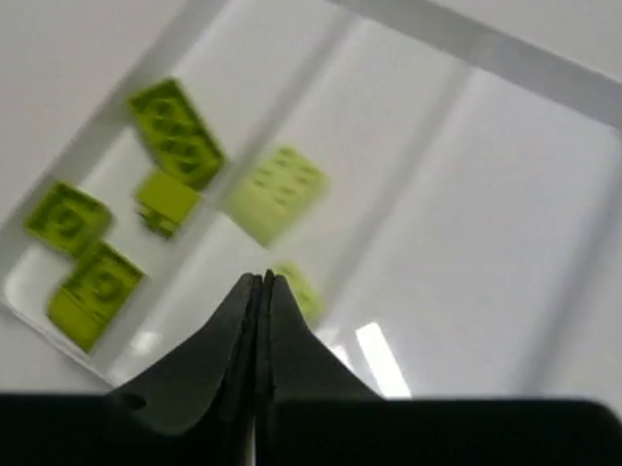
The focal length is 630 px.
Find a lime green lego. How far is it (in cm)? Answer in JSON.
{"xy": [104, 279], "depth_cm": 31.3}
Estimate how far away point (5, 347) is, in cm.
32.4
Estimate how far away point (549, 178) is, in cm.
34.9
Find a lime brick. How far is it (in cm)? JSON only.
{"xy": [280, 188], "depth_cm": 32.9}
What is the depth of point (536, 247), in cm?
33.4
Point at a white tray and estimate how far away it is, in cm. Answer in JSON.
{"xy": [422, 108], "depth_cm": 36.9}
